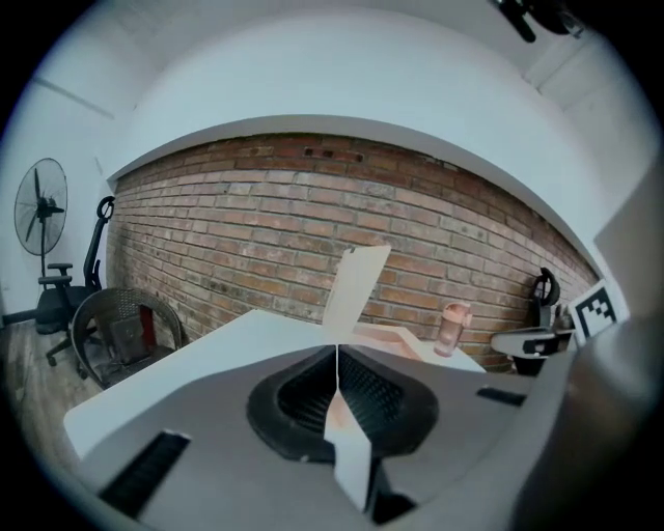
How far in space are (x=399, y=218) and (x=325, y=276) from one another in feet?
1.082

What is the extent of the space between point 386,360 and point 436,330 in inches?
23.33

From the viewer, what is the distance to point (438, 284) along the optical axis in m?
0.503

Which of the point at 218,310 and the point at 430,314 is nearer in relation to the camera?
the point at 430,314

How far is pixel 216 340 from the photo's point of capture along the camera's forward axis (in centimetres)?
31.7

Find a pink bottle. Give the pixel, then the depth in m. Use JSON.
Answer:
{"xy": [453, 330], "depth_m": 0.399}

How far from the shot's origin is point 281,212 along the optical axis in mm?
531

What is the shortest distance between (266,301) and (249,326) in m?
0.131

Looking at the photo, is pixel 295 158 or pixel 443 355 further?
pixel 295 158

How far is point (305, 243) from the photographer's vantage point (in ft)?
1.740

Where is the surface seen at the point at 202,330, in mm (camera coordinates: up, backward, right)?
(-304, -579, -621)

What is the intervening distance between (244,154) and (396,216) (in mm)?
679

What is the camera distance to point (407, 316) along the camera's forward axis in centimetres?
51.6

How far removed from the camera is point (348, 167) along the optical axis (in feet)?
1.662

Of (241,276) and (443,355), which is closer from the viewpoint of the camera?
(443,355)

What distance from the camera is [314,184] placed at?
0.519 meters

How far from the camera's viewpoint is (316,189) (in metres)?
0.519

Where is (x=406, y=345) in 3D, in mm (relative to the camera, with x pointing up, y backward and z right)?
(-225, -389, 203)

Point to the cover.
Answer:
(353,286)
